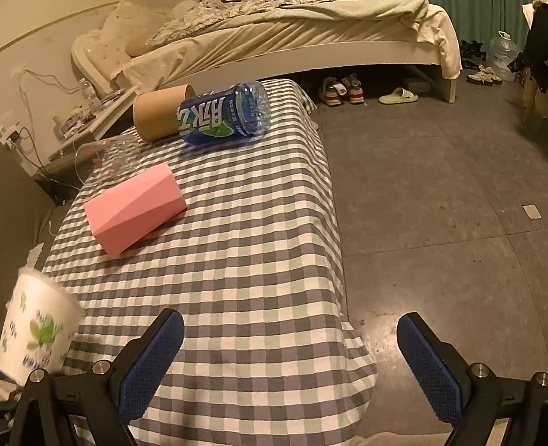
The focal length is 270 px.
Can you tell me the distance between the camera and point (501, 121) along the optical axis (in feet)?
3.424

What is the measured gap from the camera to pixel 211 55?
117.3 cm

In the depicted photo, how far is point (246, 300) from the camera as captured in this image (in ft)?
0.599

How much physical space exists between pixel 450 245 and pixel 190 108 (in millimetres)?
794

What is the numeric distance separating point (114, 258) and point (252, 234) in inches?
6.35

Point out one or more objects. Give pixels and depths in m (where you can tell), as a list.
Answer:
- bed (292, 34): 1.079 m
- blue-labelled bottle (223, 116): 0.293 m
- clear glass (107, 159)
- brown cardboard tube (159, 112): 0.347 m
- pink box (135, 208): 0.221 m

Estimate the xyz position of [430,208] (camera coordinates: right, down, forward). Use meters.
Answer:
(0.537, -0.057, 0.802)

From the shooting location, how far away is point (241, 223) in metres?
0.232

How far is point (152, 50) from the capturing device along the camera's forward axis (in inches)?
49.56

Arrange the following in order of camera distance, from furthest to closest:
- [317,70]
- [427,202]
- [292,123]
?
[317,70], [427,202], [292,123]

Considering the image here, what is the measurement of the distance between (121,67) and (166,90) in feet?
4.627

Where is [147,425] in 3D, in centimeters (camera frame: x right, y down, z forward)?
(-9.4, 14.1, 13.1)

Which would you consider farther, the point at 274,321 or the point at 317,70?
the point at 317,70

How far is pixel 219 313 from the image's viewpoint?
0.591 feet

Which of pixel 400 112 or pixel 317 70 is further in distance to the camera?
pixel 317 70

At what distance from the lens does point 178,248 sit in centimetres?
23.2

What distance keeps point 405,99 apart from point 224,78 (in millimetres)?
1018

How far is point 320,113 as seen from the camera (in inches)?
53.51
